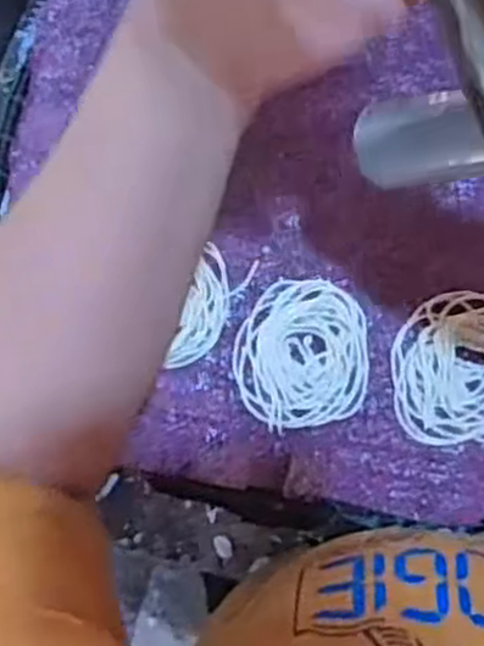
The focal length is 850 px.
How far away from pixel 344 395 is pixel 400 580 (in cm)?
11.0

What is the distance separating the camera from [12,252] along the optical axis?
0.994 feet

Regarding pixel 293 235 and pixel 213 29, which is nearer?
pixel 213 29

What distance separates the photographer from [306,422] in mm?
418

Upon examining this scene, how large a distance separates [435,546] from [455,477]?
6.1cm

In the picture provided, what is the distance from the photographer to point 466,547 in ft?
1.140

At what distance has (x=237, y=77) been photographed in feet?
0.926

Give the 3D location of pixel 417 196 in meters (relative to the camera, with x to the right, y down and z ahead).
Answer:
(0.093, -0.066, 0.439)

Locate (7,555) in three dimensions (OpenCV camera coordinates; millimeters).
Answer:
(-68, 67, 268)

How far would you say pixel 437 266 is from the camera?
43.6 cm

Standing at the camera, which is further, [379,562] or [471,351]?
[471,351]

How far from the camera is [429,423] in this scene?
0.413 metres

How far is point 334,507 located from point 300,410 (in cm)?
4.8

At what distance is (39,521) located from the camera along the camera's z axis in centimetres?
28.5

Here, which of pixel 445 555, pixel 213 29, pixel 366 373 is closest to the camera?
pixel 213 29

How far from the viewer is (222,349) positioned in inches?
16.99

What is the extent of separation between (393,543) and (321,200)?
0.588 feet

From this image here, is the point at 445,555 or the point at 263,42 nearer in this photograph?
the point at 263,42

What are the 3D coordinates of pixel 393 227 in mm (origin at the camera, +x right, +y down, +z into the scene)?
(80, -50, 441)

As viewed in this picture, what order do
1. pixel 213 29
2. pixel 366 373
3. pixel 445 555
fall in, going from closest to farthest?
pixel 213 29 < pixel 445 555 < pixel 366 373

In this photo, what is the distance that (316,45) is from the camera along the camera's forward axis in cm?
27.9

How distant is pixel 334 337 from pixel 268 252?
0.057 m

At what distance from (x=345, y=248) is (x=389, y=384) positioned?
0.074 meters
